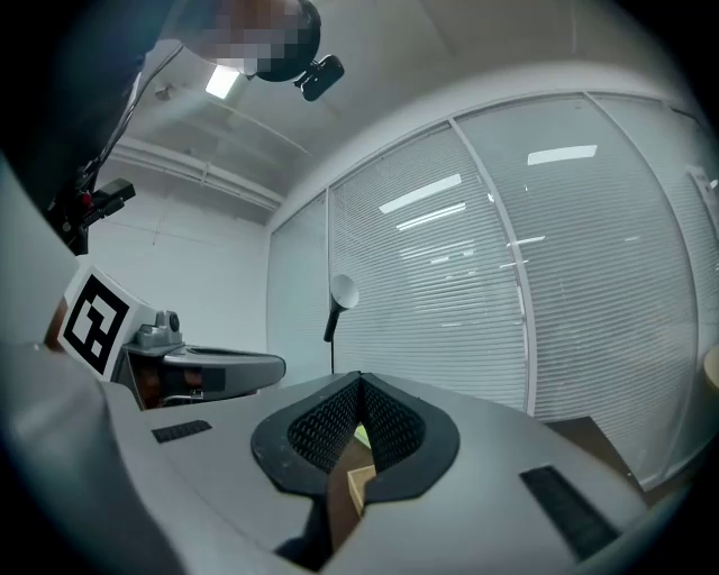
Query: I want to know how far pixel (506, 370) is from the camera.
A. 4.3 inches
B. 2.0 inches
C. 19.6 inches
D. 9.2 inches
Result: C.
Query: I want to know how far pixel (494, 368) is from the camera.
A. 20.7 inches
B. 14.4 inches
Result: A.
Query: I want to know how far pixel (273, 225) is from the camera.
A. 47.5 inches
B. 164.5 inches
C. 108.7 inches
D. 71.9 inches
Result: D.
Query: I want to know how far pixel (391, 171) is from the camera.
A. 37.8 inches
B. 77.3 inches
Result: A.
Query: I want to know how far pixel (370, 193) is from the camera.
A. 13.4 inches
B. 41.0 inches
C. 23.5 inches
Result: B.
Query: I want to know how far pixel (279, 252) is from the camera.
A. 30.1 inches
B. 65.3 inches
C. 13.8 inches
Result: B.
